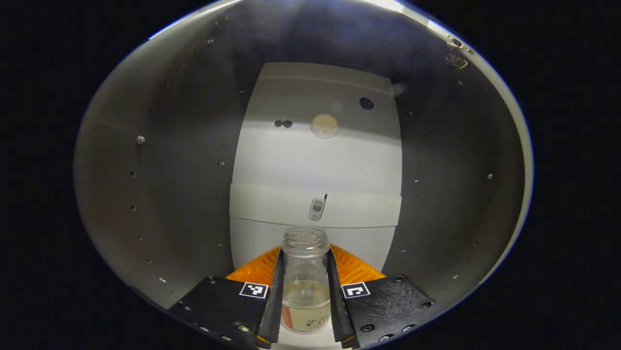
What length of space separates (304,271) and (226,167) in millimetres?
215

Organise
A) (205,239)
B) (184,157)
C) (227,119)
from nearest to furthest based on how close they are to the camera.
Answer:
(184,157)
(205,239)
(227,119)

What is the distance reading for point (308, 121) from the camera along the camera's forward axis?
0.264 meters

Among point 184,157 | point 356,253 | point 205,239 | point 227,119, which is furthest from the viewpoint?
point 356,253

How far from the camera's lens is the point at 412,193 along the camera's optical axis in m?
0.224

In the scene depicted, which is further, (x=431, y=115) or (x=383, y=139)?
(x=383, y=139)

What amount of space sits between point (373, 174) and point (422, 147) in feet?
0.346

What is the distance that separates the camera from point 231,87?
0.185 metres

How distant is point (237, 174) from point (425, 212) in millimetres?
323

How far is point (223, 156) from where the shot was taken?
0.217m

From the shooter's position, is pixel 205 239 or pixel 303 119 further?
pixel 303 119

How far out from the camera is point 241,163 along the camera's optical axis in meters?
0.254

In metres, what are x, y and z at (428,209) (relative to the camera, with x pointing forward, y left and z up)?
(0.179, -0.181, -0.057)

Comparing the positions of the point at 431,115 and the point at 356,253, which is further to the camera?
the point at 356,253

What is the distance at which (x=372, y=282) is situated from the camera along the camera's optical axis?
6.2 centimetres

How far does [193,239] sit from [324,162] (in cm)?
24.2

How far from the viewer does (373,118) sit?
0.269m

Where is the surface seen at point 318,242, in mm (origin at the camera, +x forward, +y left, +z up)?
(111, -7, -59)

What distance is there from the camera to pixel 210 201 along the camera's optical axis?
18.8cm

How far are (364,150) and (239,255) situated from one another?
32.9 cm

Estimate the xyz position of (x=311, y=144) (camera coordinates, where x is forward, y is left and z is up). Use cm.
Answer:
(26.0, -0.2, 6.3)

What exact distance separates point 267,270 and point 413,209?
24.4 cm

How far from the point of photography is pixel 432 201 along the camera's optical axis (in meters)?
0.174
